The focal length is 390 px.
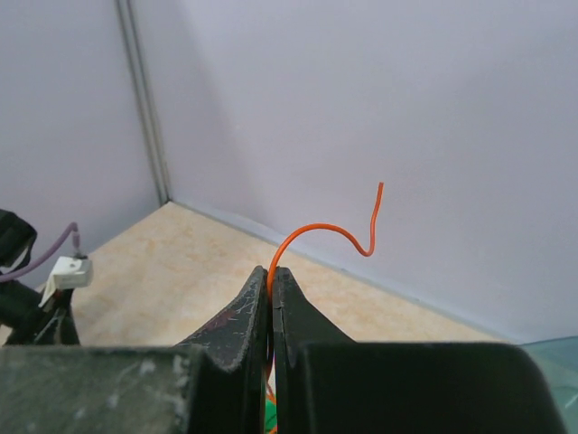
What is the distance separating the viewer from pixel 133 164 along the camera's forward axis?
0.973m

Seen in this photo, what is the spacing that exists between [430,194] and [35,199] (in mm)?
772

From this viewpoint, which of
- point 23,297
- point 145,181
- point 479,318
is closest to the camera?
point 23,297

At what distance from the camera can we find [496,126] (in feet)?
1.875

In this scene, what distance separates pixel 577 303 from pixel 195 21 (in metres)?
0.849

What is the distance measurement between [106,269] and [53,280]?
34.2 cm

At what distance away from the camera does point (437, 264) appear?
29.18 inches

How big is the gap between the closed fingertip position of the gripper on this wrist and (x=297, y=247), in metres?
0.761

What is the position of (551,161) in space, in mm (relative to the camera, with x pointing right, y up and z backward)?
(373, 79, -555)

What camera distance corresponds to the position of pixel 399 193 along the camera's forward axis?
2.333 ft

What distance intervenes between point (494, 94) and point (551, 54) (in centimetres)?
7.8

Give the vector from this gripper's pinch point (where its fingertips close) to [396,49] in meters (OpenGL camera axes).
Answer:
(0.168, 0.276, -0.446)

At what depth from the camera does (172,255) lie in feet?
2.896

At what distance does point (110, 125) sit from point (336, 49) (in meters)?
0.548

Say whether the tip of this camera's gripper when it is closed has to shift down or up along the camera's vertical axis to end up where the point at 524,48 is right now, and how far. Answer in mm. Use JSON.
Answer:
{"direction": "up", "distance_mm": 241}

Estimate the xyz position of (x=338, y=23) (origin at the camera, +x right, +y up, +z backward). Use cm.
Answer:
(7.8, 30.8, -62.1)

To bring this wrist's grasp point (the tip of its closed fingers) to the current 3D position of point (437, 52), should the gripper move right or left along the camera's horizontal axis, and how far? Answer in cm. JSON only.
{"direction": "right", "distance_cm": 22.1}

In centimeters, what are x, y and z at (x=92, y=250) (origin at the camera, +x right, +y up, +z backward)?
(-48.3, -8.1, -94.7)

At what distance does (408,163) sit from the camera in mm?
674

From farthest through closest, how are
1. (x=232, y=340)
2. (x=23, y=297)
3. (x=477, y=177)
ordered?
1. (x=477, y=177)
2. (x=23, y=297)
3. (x=232, y=340)

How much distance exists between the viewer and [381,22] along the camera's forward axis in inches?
23.06

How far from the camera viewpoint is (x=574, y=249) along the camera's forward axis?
23.47 inches

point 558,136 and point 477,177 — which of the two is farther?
point 477,177

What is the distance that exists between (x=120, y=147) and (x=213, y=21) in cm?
38.0

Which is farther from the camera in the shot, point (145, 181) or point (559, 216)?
point (145, 181)

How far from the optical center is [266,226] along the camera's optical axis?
0.950 m

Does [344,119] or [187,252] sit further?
[187,252]
